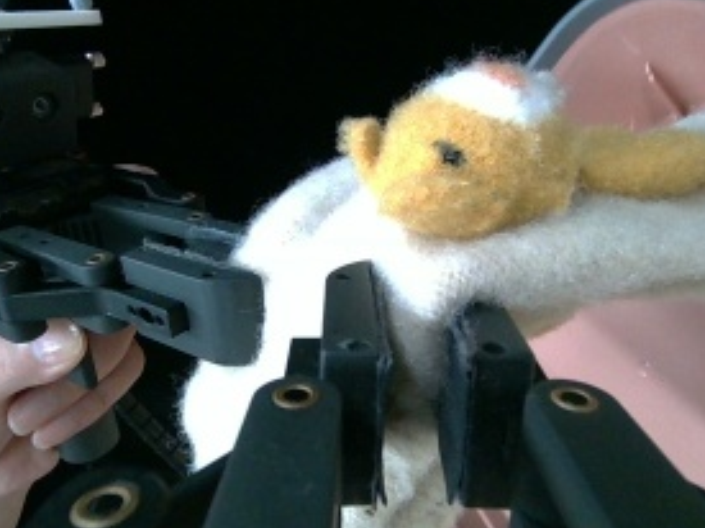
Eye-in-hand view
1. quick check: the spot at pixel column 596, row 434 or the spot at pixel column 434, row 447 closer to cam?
The spot at pixel column 596, row 434.
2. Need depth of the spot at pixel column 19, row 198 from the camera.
17.7 centimetres.
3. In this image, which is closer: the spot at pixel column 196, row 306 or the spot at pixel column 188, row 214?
The spot at pixel column 196, row 306.
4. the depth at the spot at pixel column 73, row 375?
16.9 centimetres.
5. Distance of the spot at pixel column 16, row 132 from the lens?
18.1 centimetres.
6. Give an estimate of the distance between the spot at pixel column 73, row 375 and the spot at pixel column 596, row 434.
15.7 centimetres.
